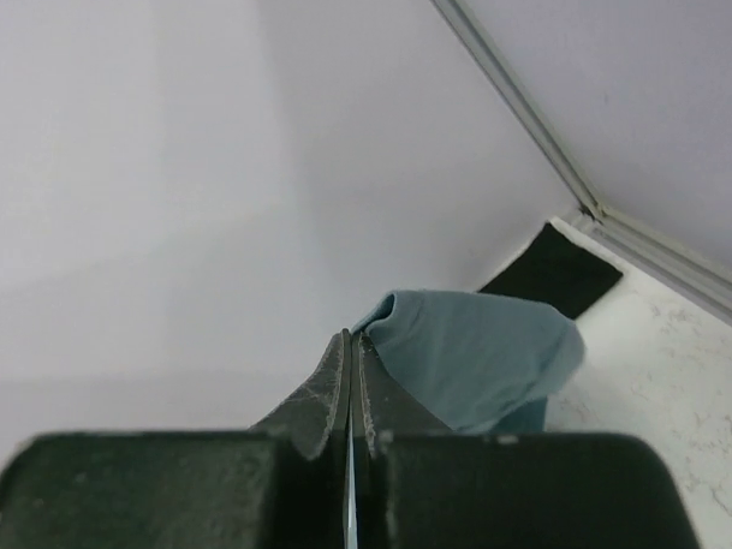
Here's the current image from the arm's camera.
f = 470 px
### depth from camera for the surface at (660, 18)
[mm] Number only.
380

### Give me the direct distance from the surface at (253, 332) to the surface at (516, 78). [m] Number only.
0.611

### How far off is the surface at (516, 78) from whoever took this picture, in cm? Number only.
71.2

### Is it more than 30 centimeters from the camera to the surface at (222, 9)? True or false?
true

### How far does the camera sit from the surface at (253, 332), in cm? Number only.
86.0

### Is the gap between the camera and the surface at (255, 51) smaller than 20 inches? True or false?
false

